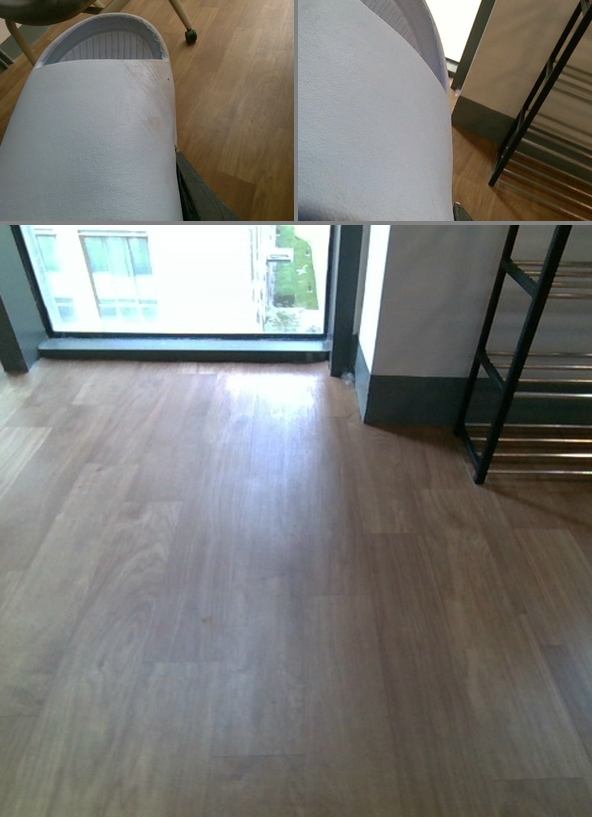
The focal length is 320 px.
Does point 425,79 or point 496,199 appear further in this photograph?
point 496,199

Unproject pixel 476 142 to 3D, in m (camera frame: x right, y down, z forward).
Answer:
(0.102, 0.104, 1.029)

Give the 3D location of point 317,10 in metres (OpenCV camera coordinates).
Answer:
(-0.034, -0.027, 0.085)

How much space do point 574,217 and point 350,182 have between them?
946 millimetres

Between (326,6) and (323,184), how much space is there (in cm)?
5.5

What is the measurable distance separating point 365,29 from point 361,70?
0.020m

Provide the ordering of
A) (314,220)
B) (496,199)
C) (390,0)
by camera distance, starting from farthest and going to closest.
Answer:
(496,199) → (390,0) → (314,220)

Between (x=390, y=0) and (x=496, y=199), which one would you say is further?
(x=496, y=199)

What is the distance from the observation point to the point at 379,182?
0.060 meters

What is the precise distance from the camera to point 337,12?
0.089 meters

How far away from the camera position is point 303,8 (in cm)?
8.4

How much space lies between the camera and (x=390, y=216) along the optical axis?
0.058 m

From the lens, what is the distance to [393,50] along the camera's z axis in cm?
9.6

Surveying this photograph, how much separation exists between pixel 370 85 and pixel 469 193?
78.5cm

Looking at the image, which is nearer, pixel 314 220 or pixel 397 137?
pixel 314 220

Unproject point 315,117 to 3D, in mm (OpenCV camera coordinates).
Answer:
(-26, 1, 61)

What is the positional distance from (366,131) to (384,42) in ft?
0.126

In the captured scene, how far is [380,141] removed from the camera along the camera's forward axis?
0.066 meters

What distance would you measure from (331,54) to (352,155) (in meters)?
0.028

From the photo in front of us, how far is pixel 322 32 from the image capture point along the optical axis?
0.258ft

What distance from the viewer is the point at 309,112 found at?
2.40 inches

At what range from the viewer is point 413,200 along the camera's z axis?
6.4 centimetres

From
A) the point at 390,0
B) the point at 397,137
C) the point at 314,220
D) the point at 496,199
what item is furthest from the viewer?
the point at 496,199
